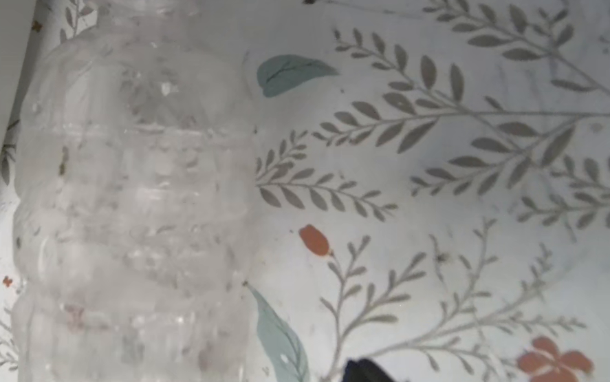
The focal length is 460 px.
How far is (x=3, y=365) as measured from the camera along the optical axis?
163 millimetres

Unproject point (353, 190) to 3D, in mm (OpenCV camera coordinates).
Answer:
(12, -1, 149)

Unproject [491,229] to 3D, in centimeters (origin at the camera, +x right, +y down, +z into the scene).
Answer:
(4.6, 0.8, 14.9)

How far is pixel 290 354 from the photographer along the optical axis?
15.6 cm

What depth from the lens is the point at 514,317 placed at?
15.2 cm

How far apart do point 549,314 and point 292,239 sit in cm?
6.6

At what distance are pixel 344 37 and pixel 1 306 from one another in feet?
0.50

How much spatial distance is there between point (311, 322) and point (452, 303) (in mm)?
39

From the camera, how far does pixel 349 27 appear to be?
14.3cm

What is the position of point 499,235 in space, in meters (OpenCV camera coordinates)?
(0.048, 0.010, 0.149)

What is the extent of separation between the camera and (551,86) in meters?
0.14

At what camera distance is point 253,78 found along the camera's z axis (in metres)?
0.15

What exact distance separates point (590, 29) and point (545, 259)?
5.6 centimetres

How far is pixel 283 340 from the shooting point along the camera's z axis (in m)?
0.16

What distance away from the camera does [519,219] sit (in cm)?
14.9

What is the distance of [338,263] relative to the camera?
0.15 metres

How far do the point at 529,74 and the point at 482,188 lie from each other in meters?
0.03
